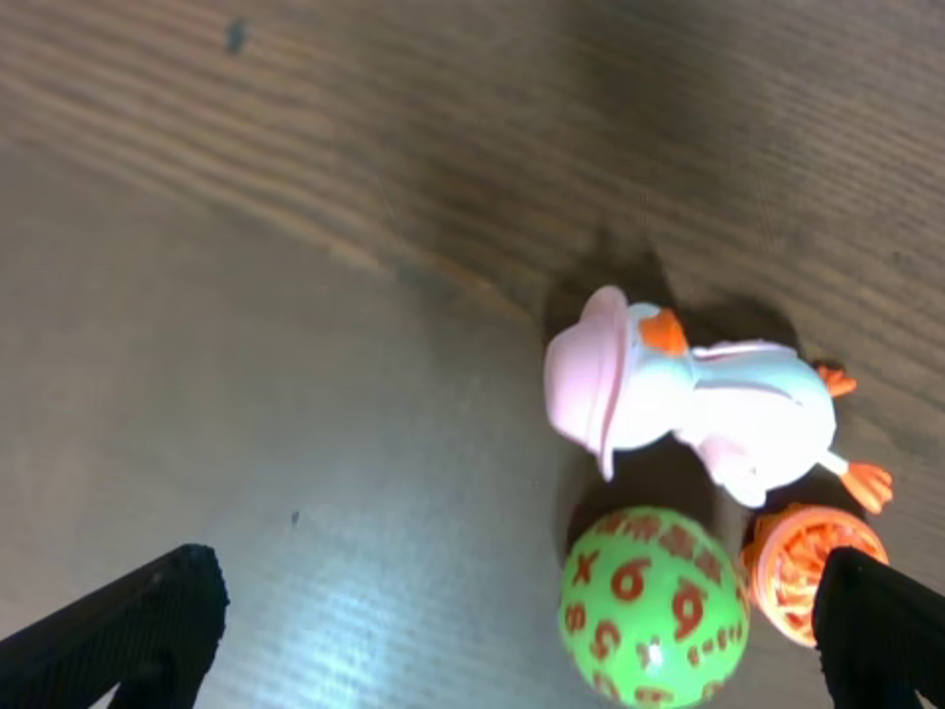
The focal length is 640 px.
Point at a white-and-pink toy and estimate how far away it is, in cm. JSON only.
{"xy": [636, 386], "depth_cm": 21.3}
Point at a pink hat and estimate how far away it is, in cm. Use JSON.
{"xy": [589, 347], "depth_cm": 22.1}
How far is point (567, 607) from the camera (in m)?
0.22
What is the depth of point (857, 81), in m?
0.28
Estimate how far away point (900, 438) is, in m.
0.27
